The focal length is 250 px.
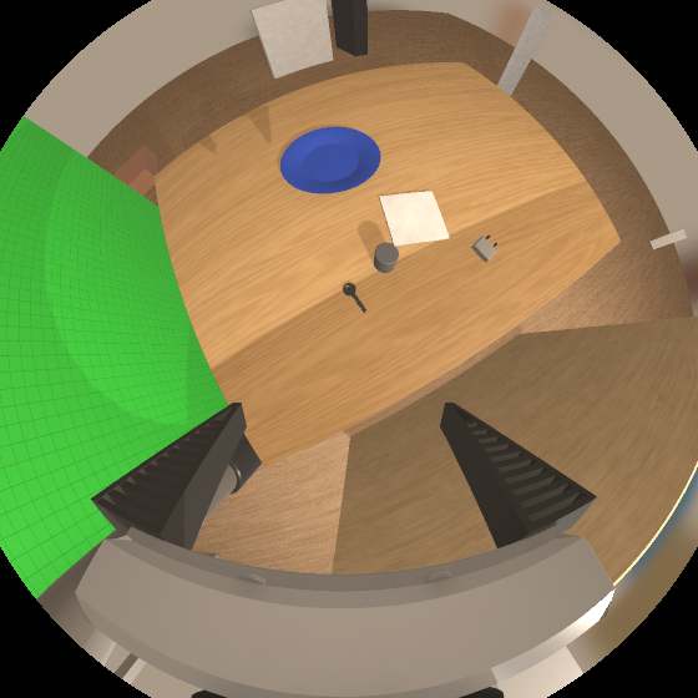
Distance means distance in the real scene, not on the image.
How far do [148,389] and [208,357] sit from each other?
0.410 feet

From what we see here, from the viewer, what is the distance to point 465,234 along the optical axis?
373 millimetres

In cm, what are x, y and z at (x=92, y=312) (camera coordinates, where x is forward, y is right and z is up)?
(23.0, -38.5, 5.5)

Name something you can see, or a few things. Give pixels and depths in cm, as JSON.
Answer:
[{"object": "cylinder", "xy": [385, 257], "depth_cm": 33.8}, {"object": "tile", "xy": [413, 218], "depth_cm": 37.3}, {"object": "key", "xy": [353, 294], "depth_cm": 38.0}, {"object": "charger", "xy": [484, 248], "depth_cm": 35.7}, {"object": "plate", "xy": [330, 160], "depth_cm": 38.1}]

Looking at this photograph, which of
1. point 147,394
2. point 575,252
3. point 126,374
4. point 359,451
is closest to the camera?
point 126,374

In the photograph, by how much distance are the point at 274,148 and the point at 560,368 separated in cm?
96.2

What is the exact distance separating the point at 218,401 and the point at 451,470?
55.2cm

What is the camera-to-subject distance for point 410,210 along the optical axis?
37.3cm

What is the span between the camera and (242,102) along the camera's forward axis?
1.25 metres

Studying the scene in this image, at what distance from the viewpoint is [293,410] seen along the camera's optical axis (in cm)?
38.7

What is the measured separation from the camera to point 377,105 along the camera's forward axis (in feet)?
1.25

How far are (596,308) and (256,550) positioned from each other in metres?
2.91

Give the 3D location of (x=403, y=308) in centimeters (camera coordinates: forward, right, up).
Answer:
(37.9, 8.4, 6.3)

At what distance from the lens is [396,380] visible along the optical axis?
37.9 cm

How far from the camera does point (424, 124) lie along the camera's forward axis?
0.38 meters

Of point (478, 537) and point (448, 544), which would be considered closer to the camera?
point (478, 537)

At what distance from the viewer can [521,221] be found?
0.37m

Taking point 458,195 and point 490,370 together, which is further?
point 490,370
